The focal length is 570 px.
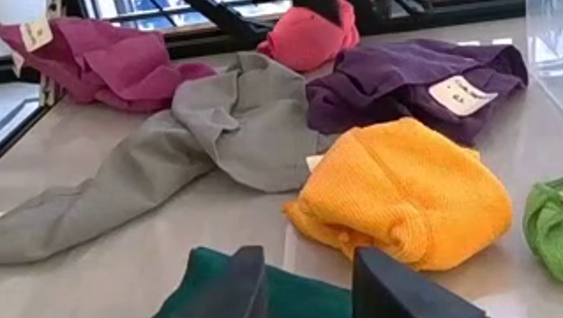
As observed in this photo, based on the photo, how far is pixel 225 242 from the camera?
0.384 metres

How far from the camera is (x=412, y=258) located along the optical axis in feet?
0.993

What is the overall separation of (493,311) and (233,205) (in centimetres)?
19.9

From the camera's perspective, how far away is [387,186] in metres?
0.323

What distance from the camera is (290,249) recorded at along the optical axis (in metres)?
0.366

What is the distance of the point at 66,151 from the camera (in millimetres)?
566

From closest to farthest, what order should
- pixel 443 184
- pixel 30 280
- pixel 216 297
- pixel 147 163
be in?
1. pixel 216 297
2. pixel 443 184
3. pixel 30 280
4. pixel 147 163

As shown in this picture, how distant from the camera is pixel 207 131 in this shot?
445 millimetres

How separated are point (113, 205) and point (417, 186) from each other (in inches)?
8.99

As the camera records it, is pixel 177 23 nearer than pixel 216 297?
No

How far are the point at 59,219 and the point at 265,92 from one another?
0.219 metres

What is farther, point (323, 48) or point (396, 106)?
point (323, 48)

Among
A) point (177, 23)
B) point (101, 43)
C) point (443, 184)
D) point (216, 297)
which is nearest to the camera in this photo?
point (216, 297)

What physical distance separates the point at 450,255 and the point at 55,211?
293 mm

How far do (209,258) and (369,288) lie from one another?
20.4cm

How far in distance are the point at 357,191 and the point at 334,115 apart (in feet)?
0.477

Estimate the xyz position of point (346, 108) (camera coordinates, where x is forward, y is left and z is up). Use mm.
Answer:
(457, -51, 40)

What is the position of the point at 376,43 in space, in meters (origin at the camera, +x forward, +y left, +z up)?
(0.740, -0.120, 0.147)

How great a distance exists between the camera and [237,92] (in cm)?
53.6

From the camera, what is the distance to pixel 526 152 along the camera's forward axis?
16.92 inches

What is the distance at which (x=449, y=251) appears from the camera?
308 mm

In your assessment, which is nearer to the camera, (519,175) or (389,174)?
(389,174)

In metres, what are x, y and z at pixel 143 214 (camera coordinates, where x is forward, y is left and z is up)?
(0.435, 0.106, -0.043)
